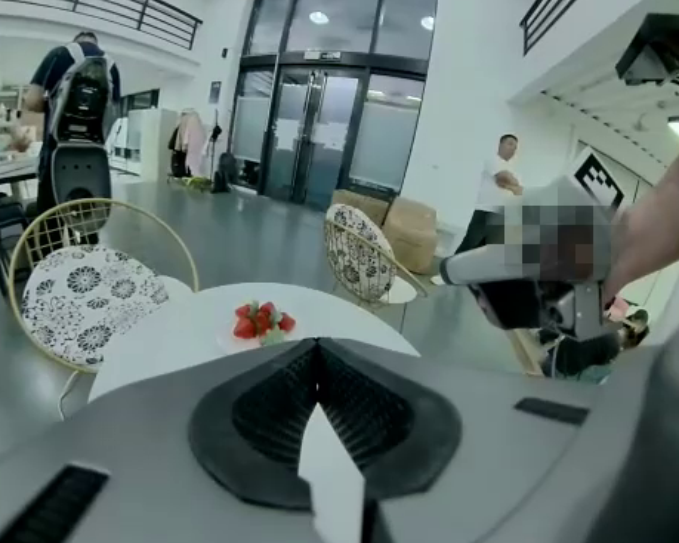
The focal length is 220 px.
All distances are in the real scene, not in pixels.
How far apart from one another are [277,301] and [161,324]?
21.6 cm

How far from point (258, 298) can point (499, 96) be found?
12.243 feet

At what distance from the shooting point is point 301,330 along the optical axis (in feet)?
1.249

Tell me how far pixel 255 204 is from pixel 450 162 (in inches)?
120.11

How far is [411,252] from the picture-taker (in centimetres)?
236.1

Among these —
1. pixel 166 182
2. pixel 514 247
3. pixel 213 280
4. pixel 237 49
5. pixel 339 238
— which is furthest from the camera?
pixel 166 182

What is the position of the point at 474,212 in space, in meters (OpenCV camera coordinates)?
(1.457, -0.584, 2.191)

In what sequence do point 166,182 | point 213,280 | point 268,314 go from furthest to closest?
1. point 166,182
2. point 213,280
3. point 268,314

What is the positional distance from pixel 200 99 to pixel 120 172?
2603 mm

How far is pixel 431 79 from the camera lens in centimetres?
229.3

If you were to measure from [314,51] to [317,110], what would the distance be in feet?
3.540

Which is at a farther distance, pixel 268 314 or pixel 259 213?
pixel 259 213

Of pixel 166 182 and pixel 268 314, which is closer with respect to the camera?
pixel 268 314

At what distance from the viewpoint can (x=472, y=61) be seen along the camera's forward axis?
2023 millimetres

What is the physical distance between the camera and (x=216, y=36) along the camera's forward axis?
2.410 m

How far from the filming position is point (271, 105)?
313.6 cm

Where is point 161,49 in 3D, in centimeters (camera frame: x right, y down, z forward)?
(-306.0, -378.7, 196.3)

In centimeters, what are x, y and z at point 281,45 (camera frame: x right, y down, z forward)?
(-92.0, -394.4, 261.8)

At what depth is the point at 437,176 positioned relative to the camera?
2838 millimetres

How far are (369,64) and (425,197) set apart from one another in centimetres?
227.5

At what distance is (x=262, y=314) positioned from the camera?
355 millimetres

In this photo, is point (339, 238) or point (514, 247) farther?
point (339, 238)

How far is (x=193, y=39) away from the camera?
2.412m
